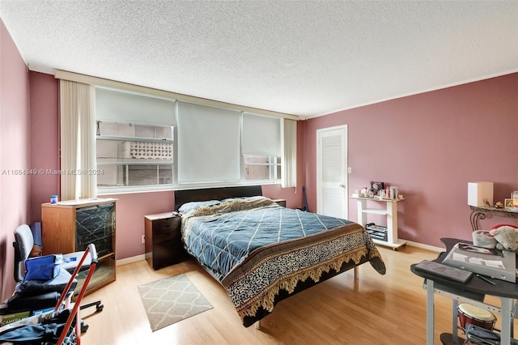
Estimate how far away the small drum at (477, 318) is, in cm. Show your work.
Edge pixels: (458, 316), (495, 316)
Physical size ≈ 26.6 cm
Apparent size = 495 - 458 = 37 px
Focal length ≈ 230 px
Distance = focal length · physical size / apparent size = 230 · 26.6 / 37 = 165.4 cm
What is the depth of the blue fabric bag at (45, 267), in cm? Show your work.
Edge pixels: (24, 262), (62, 262)
Physical size ≈ 30.4 cm
Apparent size = 62 - 24 = 38 px
Distance = focal length · physical size / apparent size = 230 · 30.4 / 38 = 184.0 cm
